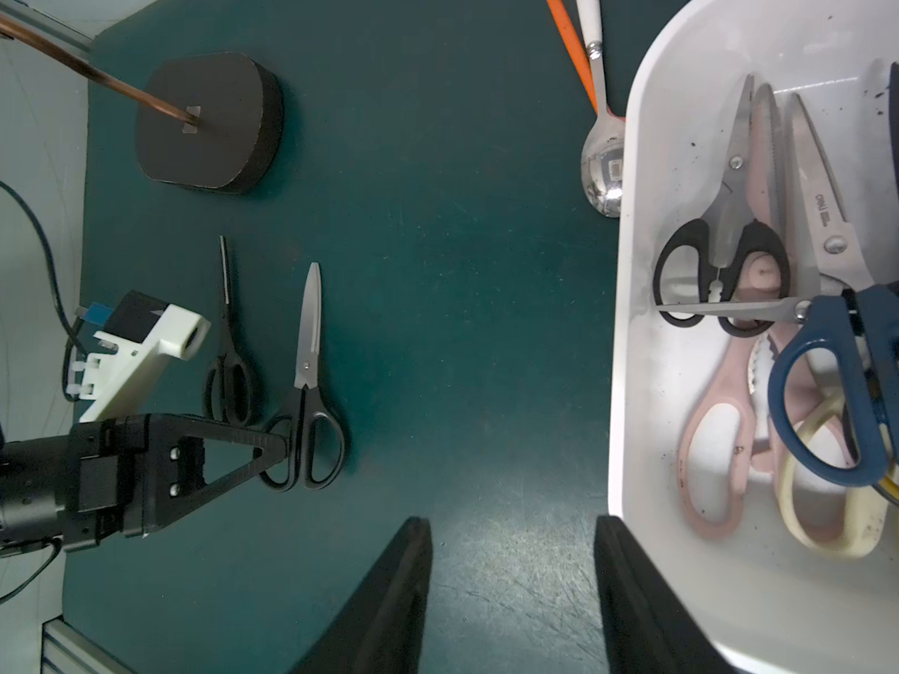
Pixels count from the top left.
- On a mirror-reversed display of this view, which side of the black-handled scissors near [725, 235] would the blue-handled scissors near [867, 307] show up on, left or right?
= left
- Scanning the image from left to right, would you reach the black-handled scissors near [725, 235] after or before the gripper?
= after
